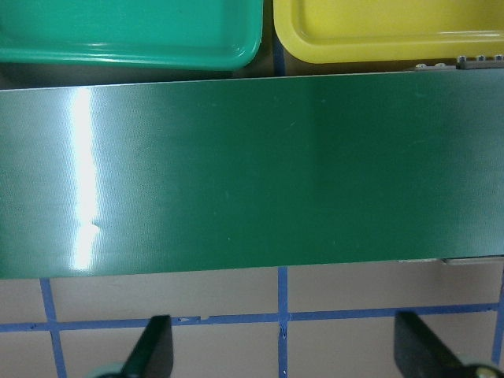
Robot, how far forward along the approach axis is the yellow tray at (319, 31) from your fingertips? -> 184 millimeters.
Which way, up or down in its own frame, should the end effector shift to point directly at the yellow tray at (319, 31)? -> Up.
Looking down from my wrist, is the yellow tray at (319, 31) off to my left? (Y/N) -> N.
